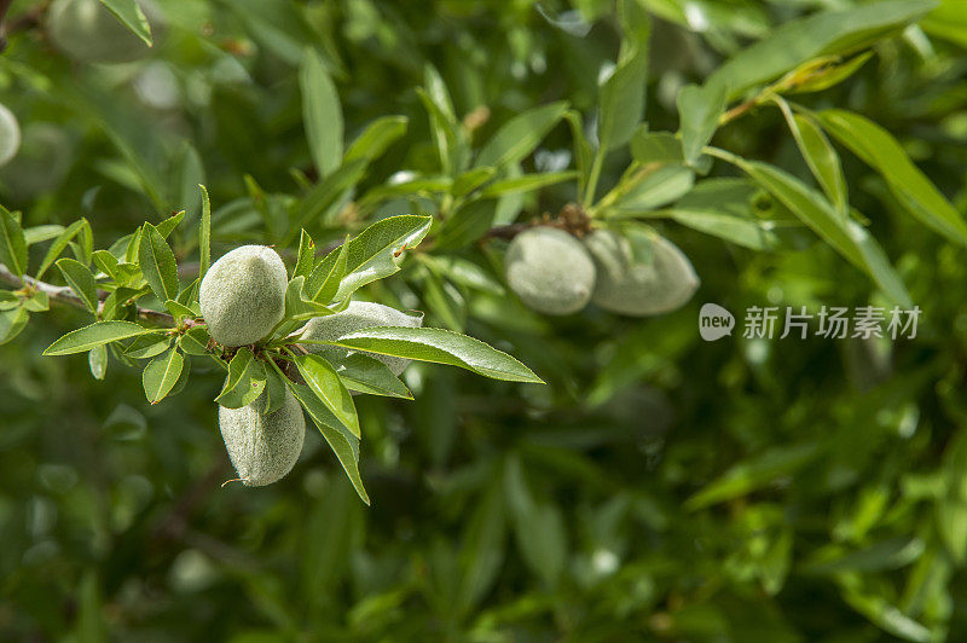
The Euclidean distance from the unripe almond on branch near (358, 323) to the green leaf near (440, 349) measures 2.9 cm.
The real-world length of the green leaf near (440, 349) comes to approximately 5.3 cm.
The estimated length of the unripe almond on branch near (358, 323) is 3.2 cm.
